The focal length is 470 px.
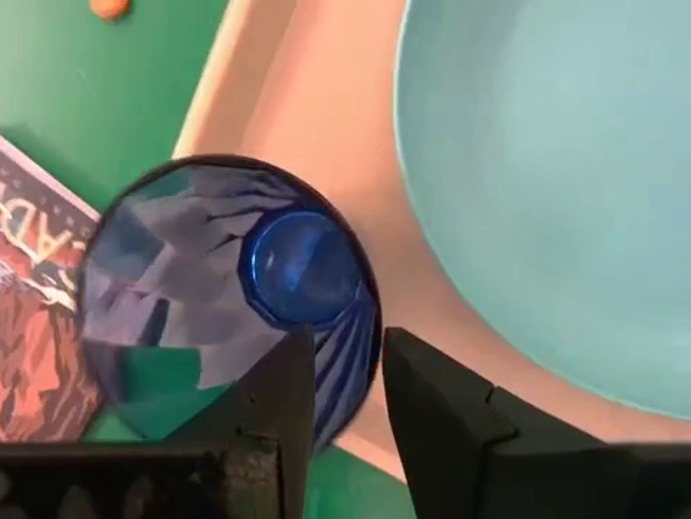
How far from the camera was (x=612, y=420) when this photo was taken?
21.8cm

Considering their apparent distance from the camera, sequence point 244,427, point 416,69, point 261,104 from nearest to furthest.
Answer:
point 244,427 < point 416,69 < point 261,104

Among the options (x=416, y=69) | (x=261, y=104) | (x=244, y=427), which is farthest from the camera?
(x=261, y=104)

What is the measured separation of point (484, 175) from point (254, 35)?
0.386 feet

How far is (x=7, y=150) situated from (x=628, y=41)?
0.30 metres

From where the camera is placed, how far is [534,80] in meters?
0.20

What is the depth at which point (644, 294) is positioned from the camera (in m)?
0.20

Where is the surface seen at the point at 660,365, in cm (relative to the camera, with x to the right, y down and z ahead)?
(12.2, 4.2, 19.1)

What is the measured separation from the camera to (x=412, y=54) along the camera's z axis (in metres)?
0.18

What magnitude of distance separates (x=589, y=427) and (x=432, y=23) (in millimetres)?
189

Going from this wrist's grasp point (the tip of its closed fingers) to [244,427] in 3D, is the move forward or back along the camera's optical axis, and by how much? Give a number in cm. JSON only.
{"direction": "back", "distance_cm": 5.0}

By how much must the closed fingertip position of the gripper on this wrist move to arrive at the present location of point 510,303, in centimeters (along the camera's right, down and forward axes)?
(6.5, -0.2, 8.4)

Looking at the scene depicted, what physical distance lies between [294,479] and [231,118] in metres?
0.18

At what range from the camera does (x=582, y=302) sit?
0.657 feet

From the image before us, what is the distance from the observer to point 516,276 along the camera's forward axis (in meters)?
0.20

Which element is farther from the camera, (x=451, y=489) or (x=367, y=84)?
(x=367, y=84)

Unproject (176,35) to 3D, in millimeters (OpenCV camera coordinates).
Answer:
(-85, -113, 228)

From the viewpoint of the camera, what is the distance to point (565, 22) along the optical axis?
0.20 metres

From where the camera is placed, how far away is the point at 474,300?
190mm

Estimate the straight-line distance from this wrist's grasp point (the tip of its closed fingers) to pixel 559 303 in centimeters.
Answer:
12.3

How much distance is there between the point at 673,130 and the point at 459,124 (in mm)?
85

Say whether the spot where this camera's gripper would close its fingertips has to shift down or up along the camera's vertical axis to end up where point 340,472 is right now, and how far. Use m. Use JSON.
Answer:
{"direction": "down", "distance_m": 0.091}

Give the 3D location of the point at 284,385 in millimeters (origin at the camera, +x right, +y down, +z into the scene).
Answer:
(-10, 20, 74)

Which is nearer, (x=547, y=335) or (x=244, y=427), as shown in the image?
(x=244, y=427)

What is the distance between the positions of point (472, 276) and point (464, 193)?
0.03m

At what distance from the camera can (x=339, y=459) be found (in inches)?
9.51
